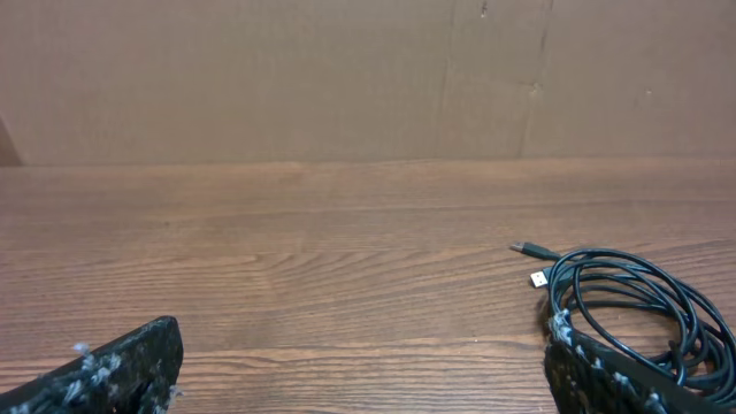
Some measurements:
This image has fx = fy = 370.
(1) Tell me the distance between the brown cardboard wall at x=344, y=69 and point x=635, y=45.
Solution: 451 mm
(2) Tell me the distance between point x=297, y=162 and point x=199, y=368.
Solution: 388 mm
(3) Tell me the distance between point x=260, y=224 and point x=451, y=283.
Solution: 236 mm
